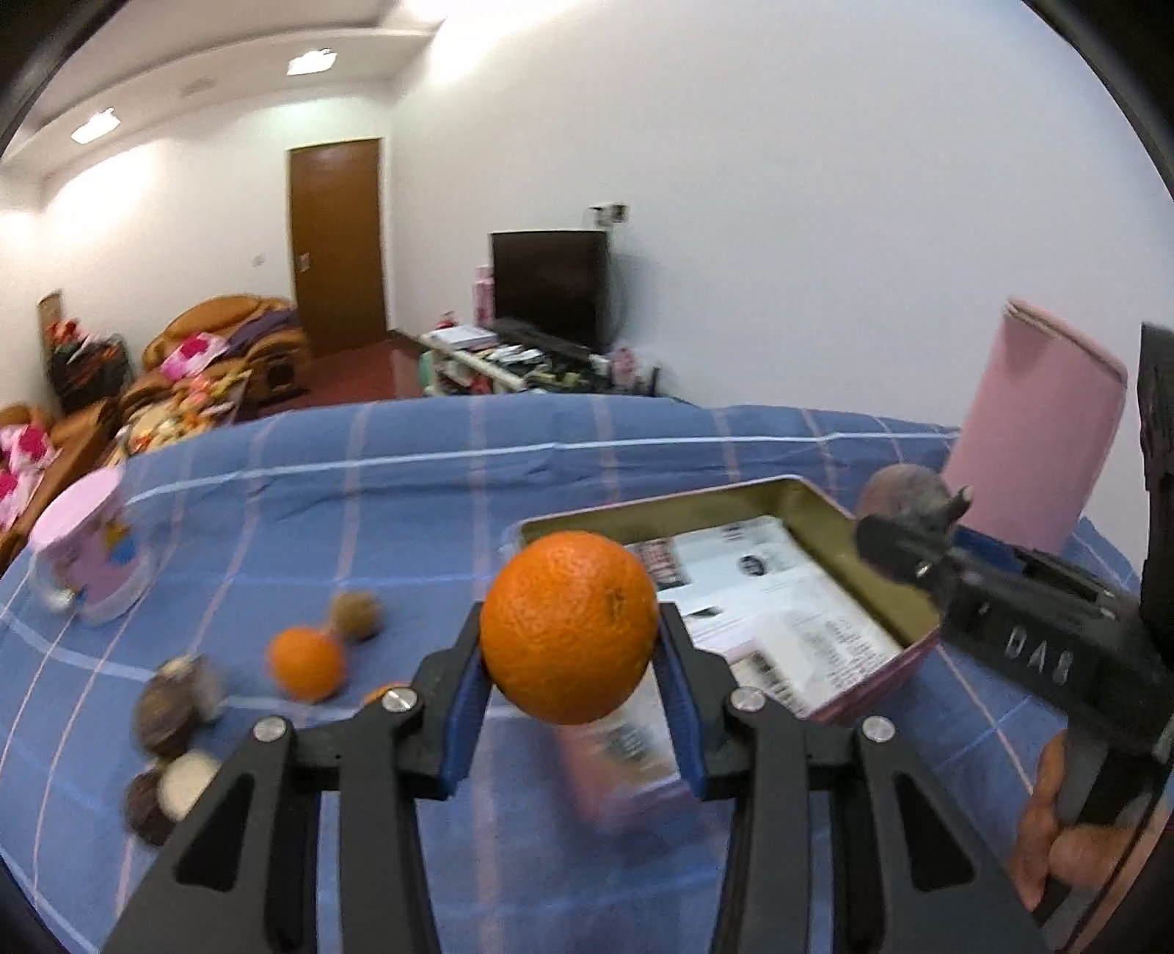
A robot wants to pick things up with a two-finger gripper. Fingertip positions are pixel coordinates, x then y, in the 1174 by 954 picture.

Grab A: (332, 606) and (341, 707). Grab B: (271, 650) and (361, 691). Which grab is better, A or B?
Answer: B

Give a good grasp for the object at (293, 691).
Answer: [[307, 625], [308, 733]]

